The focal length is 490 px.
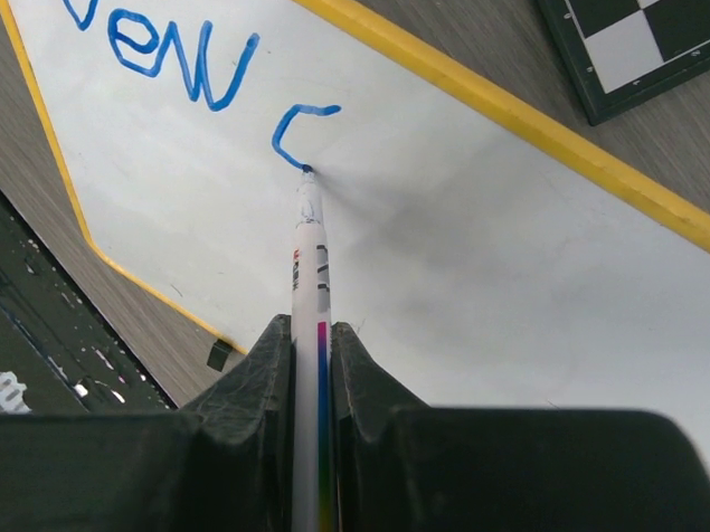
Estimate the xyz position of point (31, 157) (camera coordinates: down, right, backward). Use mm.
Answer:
(-86, -254, -362)

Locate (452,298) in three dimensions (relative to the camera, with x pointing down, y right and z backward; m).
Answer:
(0.013, 0.037, -0.190)

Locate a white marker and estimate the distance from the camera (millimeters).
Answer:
(306, 266), 132 millimeters

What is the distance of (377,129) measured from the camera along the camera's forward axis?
144 mm

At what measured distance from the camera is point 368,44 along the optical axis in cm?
12.4

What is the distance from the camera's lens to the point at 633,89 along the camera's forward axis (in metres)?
0.313

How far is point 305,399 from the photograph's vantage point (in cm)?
10.2

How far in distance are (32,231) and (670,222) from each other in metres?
0.425

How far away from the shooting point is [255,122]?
16.7 cm

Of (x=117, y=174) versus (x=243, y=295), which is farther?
(x=243, y=295)

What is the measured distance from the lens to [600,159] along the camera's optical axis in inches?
4.79

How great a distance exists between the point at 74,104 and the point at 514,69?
0.271 meters

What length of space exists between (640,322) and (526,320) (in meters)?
0.036

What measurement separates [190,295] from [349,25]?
0.811 ft

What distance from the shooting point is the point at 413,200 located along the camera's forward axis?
0.520 feet

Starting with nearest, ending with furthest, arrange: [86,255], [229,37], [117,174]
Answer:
[229,37]
[117,174]
[86,255]

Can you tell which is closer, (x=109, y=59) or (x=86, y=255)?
(x=109, y=59)

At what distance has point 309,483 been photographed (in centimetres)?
8.9
